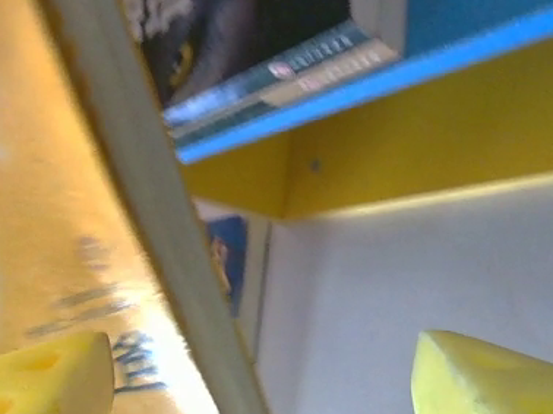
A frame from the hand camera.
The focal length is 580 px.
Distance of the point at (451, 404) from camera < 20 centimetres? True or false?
true
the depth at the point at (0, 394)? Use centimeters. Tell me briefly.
Roughly 7 centimetres from the viewpoint.
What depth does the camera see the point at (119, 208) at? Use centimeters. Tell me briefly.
That's 12 centimetres.
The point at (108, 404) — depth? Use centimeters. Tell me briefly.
Looks like 10 centimetres.
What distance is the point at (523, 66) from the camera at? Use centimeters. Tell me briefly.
Approximately 30 centimetres.
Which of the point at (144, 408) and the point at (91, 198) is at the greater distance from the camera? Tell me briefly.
The point at (144, 408) is the more distant one.
